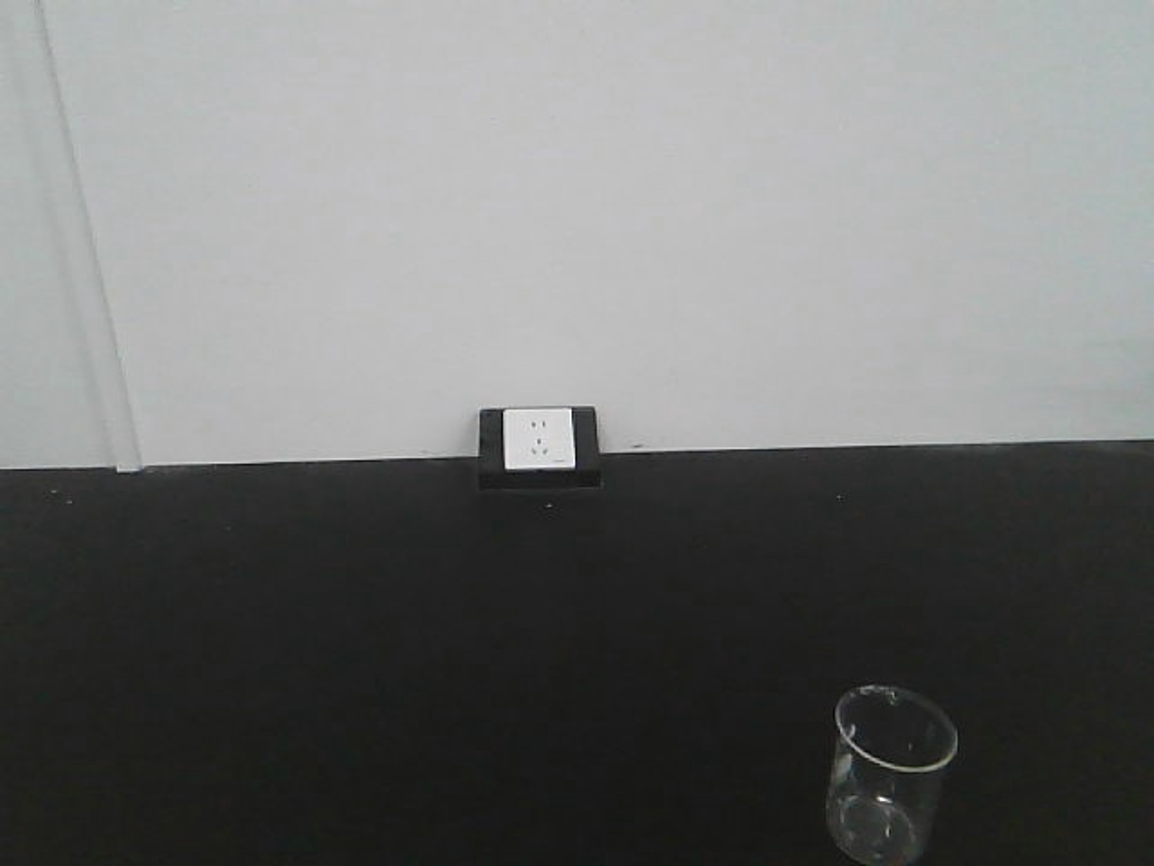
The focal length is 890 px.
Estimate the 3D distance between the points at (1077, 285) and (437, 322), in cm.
77.5
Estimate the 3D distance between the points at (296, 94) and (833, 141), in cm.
58.9
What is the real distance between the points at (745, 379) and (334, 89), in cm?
57.6
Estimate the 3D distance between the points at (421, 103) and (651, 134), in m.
0.253
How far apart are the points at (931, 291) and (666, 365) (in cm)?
33.4
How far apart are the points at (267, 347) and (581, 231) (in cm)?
39.6
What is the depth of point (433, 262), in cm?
101.9
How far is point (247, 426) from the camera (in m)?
1.099
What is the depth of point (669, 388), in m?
1.103
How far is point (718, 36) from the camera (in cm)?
94.4
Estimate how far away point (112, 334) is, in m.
1.026
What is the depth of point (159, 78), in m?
0.923
